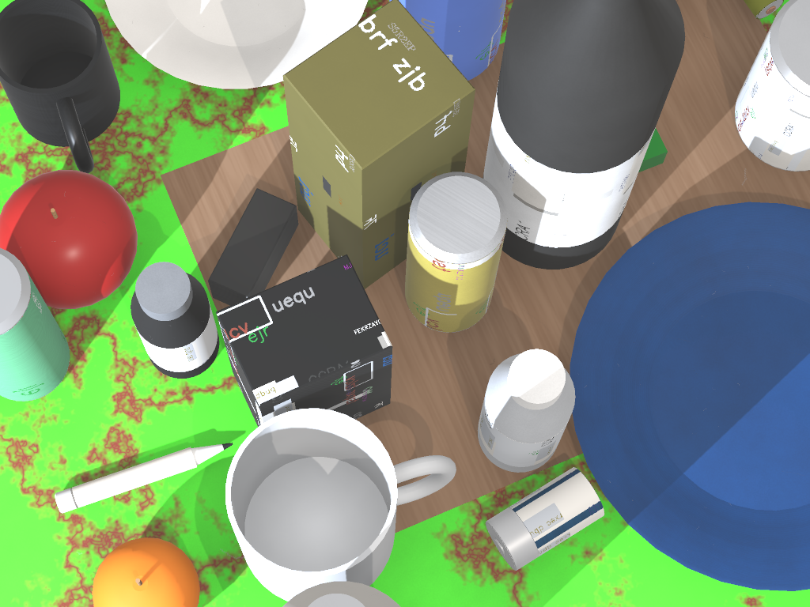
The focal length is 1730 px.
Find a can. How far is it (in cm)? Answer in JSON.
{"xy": [453, 250], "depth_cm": 92.4}
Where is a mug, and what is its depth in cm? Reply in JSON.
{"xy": [54, 59], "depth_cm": 109.7}
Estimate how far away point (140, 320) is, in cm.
96.4
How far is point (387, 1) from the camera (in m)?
1.119
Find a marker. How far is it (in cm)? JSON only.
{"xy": [135, 476], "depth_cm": 100.7}
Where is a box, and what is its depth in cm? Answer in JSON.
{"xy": [374, 134], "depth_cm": 88.0}
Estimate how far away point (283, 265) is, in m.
1.062
